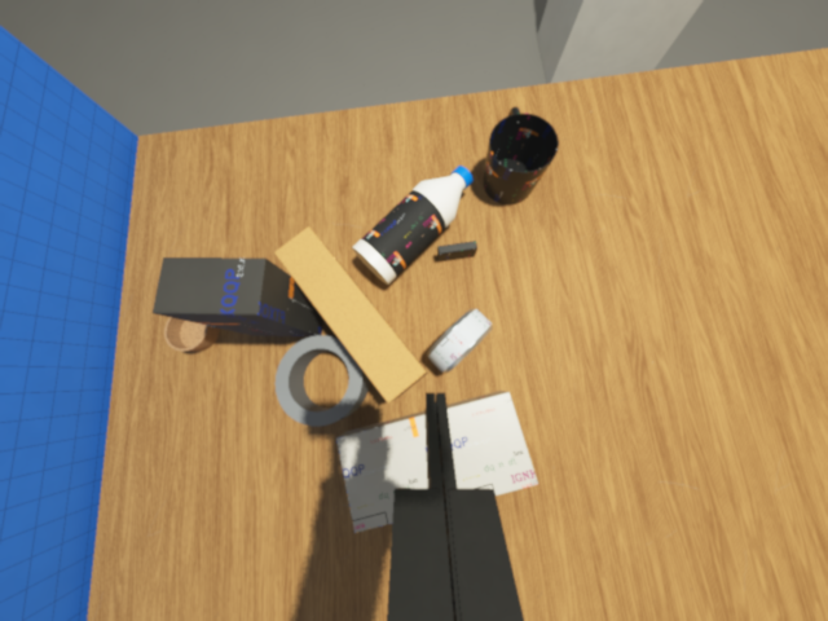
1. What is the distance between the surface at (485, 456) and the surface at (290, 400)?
24.0 cm
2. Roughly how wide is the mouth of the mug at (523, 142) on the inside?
8.3 cm
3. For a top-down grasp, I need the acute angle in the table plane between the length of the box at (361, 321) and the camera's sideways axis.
51 degrees
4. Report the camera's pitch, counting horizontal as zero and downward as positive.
78 degrees
